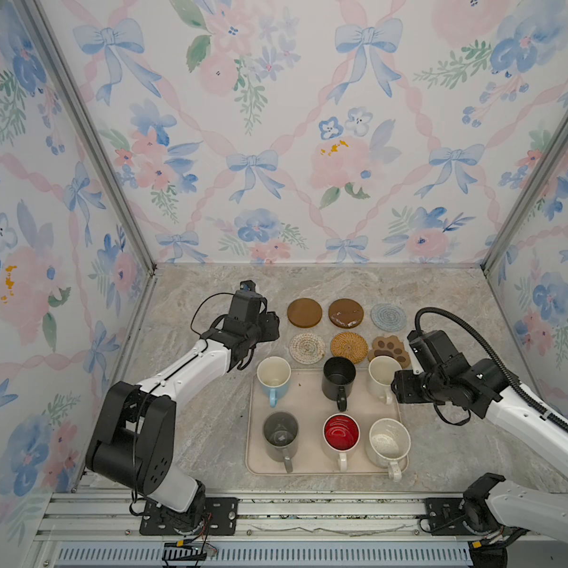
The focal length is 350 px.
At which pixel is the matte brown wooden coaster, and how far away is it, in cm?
(304, 313), 110.4 cm
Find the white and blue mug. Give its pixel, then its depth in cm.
(274, 373), 87.9 cm
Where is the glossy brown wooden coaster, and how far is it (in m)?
(346, 314), 1.096 m
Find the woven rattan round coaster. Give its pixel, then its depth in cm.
(351, 345), 102.7 cm
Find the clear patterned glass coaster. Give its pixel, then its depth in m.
(307, 348), 1.013 m
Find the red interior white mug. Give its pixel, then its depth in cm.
(341, 433), 85.2 cm
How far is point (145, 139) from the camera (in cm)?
92.3
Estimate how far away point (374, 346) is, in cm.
102.7
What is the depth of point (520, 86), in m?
0.832
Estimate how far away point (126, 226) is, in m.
1.089
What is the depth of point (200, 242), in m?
1.194
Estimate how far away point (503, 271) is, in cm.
119.3
